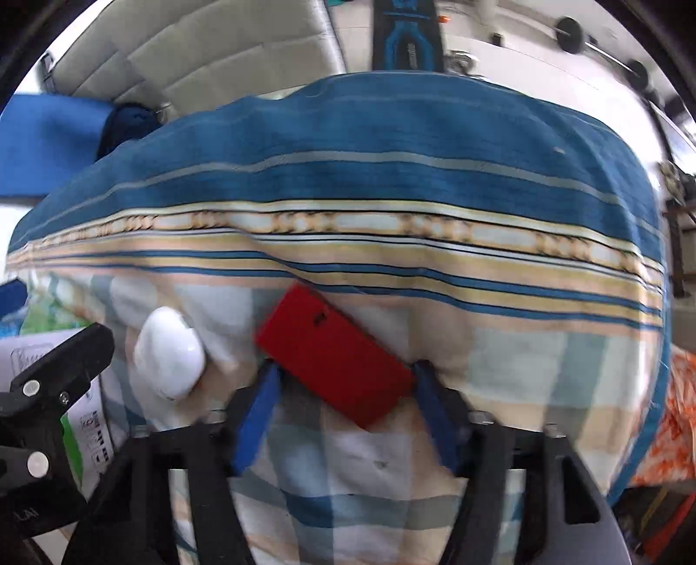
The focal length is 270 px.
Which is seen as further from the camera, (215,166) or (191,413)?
(191,413)

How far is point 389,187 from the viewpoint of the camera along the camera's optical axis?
95 millimetres

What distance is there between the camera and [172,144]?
0.397ft

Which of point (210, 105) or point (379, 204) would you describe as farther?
point (210, 105)

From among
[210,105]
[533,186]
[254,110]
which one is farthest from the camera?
[210,105]

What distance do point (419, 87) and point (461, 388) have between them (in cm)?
13.8

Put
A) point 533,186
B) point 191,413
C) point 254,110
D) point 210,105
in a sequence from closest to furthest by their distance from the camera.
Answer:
1. point 533,186
2. point 254,110
3. point 191,413
4. point 210,105

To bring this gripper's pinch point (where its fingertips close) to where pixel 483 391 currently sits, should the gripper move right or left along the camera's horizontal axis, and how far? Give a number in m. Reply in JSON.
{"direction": "right", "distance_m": 0.057}

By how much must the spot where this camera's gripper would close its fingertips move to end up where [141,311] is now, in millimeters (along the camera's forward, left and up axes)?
(4, 130, 26)

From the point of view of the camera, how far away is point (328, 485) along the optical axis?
4.79 inches

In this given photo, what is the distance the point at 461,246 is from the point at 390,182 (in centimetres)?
3.6

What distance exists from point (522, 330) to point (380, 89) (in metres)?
0.123

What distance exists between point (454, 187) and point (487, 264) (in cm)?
3.2

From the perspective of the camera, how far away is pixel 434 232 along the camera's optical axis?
9.3 centimetres

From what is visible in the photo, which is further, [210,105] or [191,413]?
[210,105]

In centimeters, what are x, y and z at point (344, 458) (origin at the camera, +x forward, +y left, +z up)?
(12.0, 0.1, -8.4)

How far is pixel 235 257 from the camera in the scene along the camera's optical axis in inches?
4.66

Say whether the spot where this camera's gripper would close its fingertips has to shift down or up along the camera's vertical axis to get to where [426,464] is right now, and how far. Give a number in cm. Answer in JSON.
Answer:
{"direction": "down", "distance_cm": 5.0}

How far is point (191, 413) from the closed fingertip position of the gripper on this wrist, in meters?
0.103

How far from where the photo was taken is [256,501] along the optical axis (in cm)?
13.0

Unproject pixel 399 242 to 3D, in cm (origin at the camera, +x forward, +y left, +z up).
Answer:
(9.7, -2.0, 2.0)

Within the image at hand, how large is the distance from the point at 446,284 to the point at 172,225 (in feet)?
0.459

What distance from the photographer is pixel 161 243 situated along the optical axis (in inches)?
4.89

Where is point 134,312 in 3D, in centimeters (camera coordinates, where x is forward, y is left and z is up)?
(13.6, 13.8, -1.1)

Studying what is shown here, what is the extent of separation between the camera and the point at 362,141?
0.096 m

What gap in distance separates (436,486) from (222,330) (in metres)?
0.140

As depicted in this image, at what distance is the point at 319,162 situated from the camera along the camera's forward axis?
10.0cm
